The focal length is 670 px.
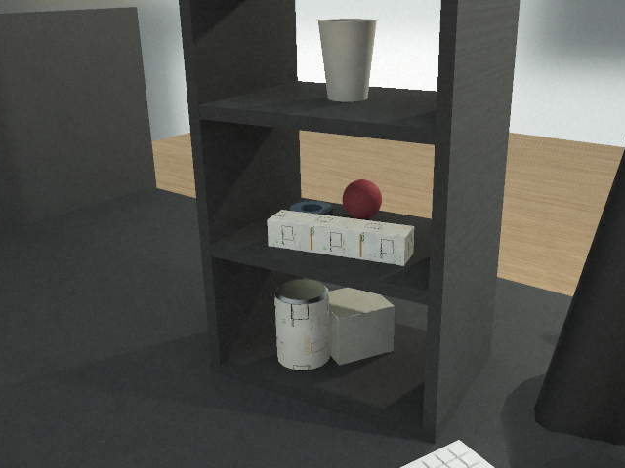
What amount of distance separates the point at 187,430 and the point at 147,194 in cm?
102.3

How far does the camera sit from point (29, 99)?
150.9 centimetres

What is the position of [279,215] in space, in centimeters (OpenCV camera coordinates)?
(-4.2, -2.3, 87.1)

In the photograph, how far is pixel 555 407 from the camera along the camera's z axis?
0.476 meters

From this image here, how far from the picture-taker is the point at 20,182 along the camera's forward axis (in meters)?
1.534

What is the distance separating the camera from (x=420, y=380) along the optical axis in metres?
0.897

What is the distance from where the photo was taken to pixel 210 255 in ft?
2.919

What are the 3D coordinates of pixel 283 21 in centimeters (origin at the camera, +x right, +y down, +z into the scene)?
(-4.0, -29.8, 94.3)

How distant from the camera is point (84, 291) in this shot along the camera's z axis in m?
1.226

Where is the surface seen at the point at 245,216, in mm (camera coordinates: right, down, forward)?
(-93, -24, 942)

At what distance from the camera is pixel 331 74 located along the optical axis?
32.23 inches

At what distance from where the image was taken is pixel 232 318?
3.138ft

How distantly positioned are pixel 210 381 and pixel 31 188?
851mm

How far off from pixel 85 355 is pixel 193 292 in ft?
0.802

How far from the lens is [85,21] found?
5.158ft
